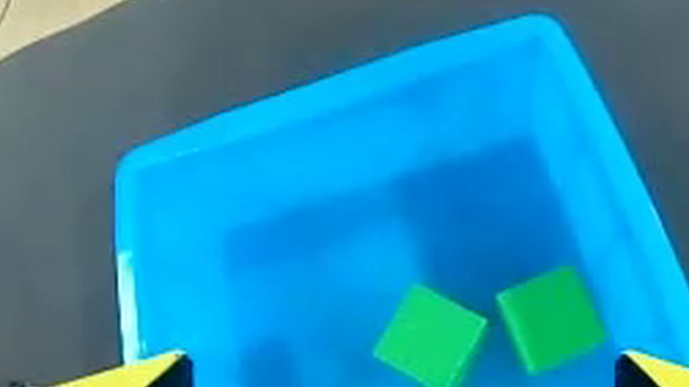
Report the depth value at the green cube at (435, 336). In millimetres, please. Answer: 190 mm.
The green cube at (435, 336) — how wide is it in reality? In millimetres, please. Answer: 30 mm.
